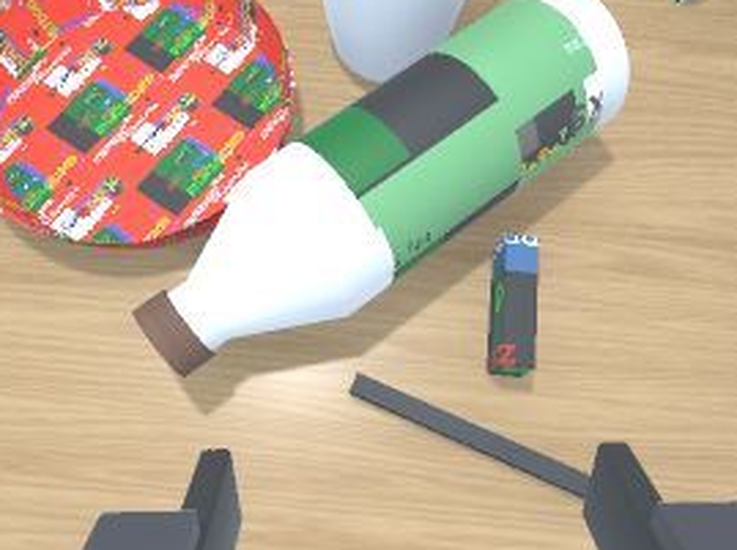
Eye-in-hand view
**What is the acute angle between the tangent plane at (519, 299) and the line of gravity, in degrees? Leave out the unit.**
88

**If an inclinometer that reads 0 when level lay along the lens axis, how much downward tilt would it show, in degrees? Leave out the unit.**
70

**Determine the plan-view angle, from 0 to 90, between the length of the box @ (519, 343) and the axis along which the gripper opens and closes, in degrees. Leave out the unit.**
83

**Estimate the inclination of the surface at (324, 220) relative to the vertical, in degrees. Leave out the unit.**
73

